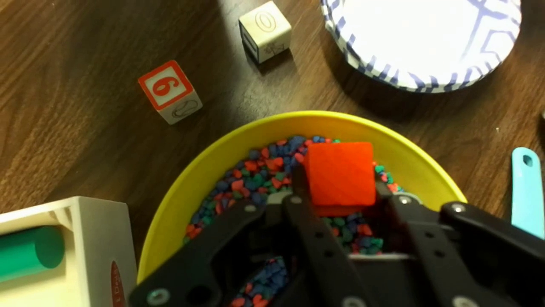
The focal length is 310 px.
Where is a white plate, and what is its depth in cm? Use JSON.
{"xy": [425, 38], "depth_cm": 25.9}
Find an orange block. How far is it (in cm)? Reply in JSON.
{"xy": [340, 171], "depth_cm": 14.4}
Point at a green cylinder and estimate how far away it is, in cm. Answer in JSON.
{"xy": [38, 251], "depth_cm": 19.7}
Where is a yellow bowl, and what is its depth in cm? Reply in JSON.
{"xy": [324, 119], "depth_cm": 17.5}
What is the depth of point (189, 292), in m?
0.08
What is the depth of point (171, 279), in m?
0.09
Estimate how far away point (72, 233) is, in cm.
22.5
